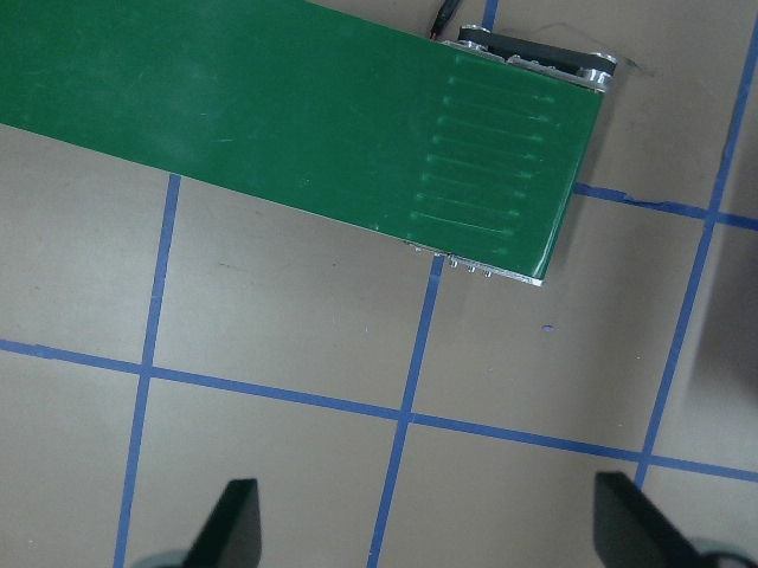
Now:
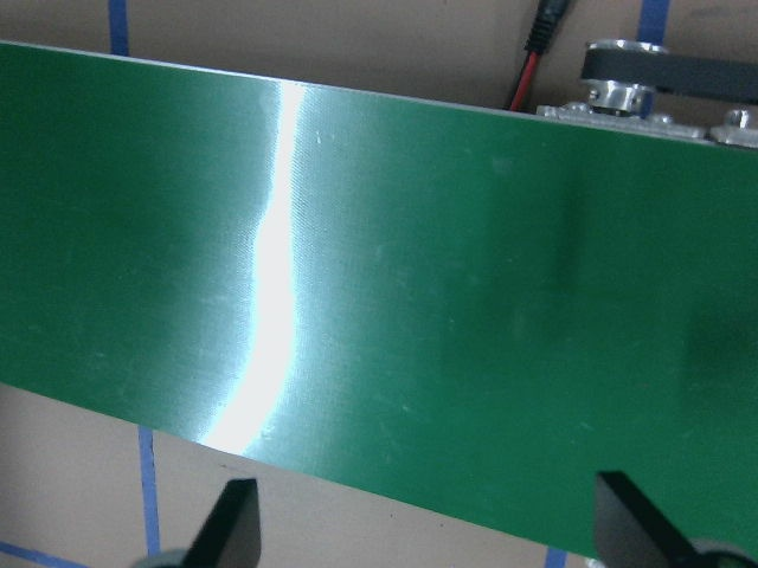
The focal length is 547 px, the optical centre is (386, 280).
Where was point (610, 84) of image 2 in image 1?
[470, 42]
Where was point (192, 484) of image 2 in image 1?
[195, 277]
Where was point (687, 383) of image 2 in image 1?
[494, 165]
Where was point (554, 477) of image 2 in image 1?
[438, 211]
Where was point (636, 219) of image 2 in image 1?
[478, 91]
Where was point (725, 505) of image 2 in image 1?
[508, 223]
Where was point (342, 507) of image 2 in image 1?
[301, 288]
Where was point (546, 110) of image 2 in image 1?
[446, 42]
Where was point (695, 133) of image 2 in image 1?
[501, 59]
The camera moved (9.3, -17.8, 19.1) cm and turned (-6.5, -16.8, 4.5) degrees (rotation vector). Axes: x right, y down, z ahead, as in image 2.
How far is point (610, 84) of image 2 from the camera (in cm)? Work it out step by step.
In image 1: (470, 42)
Lens distortion: small
With the camera's turn undone = (470, 42) rotated by (6.5, 16.8, -4.5) degrees = (633, -77)
Parallax in y = -77 − 84 = -161 px
Pixels from centre = -77 − 280 = -357 px
Depth = (focal length × move down − pixels from centre × move ahead) ÷ parallax = (547 × (-17.8) − (-357) × 19.1) ÷ (-161) = (-9736.6 − (-6818.7)) ÷ (-161) = -2917.9 ÷ (-161) = 18.1 cm
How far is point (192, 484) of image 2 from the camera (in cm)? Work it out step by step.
In image 1: (195, 277)
Lens distortion: small
With the camera's turn undone = (195, 277) rotated by (6.5, 16.8, -4.5) degrees = (360, 224)
Parallax in y = 224 − 484 = -260 px
Pixels from centre = 224 − 280 = -56 px
Depth = (focal length × move down − pixels from centre × move ahead) ÷ parallax = (547 × (-17.8) − (-56) × 19.1) ÷ (-260) = (-9736.6 − (-1069.6)) ÷ (-260) = -8667 ÷ (-260) = 33.3 cm
